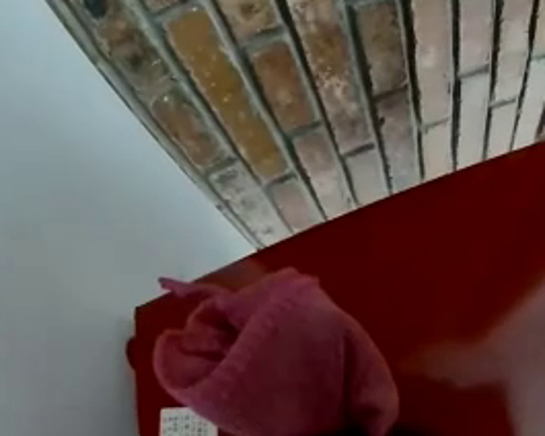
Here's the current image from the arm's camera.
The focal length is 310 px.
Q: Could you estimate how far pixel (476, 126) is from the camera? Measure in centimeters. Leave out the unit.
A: 39.9
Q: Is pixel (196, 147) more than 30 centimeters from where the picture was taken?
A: Yes
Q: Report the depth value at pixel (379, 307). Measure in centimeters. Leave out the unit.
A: 13.8
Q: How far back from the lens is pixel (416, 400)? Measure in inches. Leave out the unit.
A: 4.2
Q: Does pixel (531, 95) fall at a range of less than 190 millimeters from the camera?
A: No
